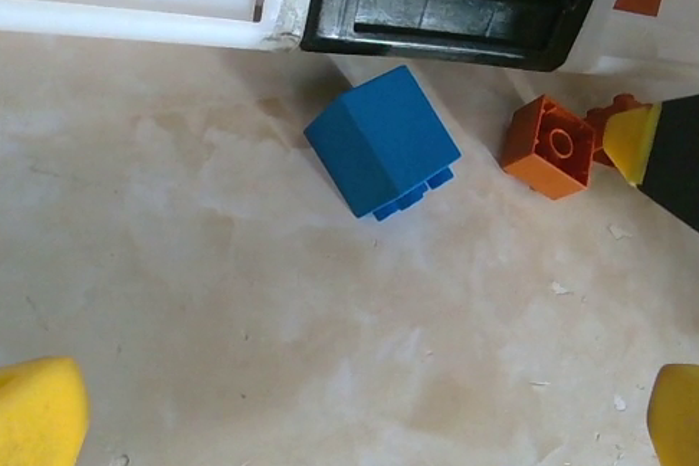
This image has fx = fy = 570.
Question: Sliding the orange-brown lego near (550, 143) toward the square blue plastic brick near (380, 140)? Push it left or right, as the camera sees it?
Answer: left

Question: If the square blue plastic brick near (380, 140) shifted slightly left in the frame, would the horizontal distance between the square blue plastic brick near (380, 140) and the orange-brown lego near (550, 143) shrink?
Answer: no

